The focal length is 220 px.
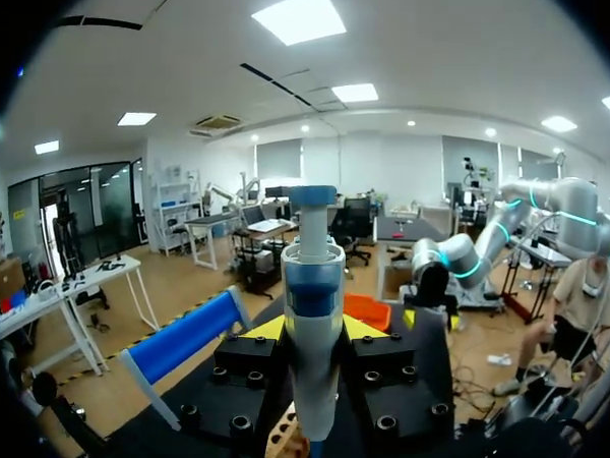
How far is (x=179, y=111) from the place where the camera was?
274.0cm

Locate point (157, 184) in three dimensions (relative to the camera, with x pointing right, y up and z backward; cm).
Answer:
(-305.9, 93.4, -364.0)

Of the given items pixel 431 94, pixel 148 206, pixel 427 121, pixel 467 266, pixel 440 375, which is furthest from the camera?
pixel 148 206

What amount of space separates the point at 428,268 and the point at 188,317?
1.659ft

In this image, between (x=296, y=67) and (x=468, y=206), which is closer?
(x=296, y=67)

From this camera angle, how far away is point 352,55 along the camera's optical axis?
1.684 metres

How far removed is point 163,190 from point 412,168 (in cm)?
576.8

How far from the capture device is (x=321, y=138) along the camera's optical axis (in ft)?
17.602

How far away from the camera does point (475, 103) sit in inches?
82.74

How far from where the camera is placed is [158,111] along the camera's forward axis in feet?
8.123

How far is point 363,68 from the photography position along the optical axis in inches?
76.83

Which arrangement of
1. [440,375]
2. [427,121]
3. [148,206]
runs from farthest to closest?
[148,206] > [427,121] > [440,375]

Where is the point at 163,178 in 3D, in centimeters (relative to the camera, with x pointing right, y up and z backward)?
(-315.8, 113.9, -396.7)

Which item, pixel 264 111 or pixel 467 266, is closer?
pixel 467 266

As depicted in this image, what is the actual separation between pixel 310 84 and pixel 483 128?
3.530 metres

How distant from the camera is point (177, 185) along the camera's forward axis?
13.906ft

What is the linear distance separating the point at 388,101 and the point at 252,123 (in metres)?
2.874

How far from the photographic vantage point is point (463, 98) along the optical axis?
82.94 inches

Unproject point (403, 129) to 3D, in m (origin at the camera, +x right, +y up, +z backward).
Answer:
(2.264, 2.339, -4.295)

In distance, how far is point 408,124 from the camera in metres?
3.857

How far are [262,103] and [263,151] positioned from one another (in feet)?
10.006

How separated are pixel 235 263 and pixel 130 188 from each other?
4.066m

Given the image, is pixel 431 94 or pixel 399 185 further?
pixel 399 185
